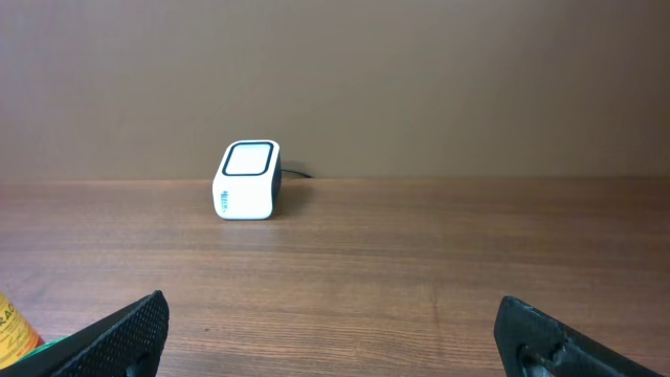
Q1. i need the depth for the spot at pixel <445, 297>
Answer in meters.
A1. Roughly 0.350 meters.

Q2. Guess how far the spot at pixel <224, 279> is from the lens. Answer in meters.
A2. Close to 0.395 meters.

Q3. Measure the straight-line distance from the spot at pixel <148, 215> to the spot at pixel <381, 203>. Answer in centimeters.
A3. It comes to 37.5 centimeters.

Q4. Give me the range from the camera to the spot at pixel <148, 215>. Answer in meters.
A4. Its depth is about 0.542 meters.

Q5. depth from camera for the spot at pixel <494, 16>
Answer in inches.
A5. That's 20.0 inches.

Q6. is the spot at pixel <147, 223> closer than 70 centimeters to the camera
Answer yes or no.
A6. Yes.

